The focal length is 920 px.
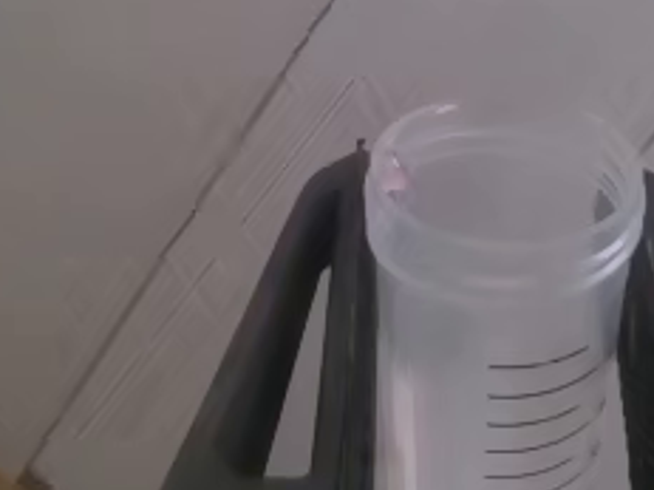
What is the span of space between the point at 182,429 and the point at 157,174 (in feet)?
1.20

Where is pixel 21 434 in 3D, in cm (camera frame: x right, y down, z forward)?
(-46.3, 29.0, 145.8)

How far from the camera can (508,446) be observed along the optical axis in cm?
12.2

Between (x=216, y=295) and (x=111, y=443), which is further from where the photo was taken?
(x=111, y=443)

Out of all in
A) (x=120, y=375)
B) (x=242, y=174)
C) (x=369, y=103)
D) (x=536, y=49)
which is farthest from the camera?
(x=120, y=375)

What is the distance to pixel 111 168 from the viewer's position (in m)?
1.23

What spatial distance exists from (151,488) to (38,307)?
30.9 centimetres

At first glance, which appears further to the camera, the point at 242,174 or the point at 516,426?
the point at 242,174

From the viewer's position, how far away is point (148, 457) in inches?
53.80

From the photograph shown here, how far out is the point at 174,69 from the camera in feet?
3.77

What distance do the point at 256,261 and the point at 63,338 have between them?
0.34 m

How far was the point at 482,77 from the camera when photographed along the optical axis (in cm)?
101.6

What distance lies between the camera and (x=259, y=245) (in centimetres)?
119.8

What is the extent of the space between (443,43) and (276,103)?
0.23 m

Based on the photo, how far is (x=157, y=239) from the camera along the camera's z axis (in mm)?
1259

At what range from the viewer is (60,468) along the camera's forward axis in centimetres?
145.3

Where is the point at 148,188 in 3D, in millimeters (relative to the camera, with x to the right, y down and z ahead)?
(-230, -74, 1230)

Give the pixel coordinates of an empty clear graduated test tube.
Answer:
(491,366)
